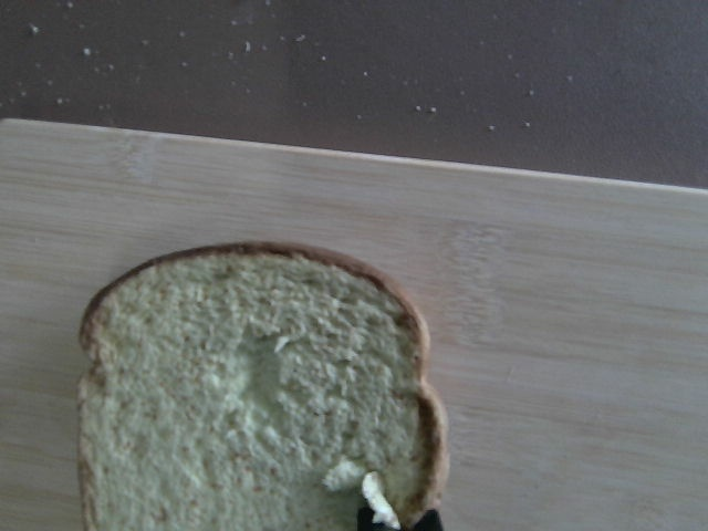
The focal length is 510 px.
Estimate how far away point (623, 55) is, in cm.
16.2
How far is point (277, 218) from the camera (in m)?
0.162
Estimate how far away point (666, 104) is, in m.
0.162
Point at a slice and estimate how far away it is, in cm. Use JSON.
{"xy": [254, 381], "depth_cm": 14.6}
